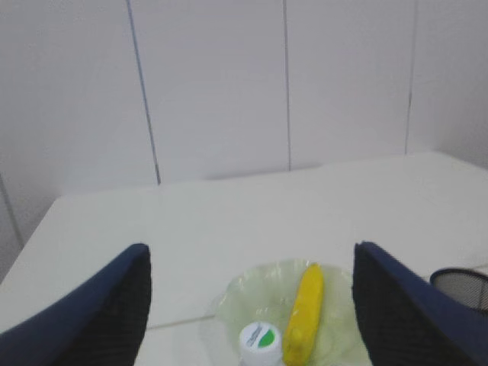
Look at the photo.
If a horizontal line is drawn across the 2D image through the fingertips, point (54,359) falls below it.
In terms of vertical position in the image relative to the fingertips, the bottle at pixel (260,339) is further down.
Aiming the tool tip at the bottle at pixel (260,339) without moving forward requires 0.9 cm right and 14.7 cm down.
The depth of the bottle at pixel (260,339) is 28.3 cm.
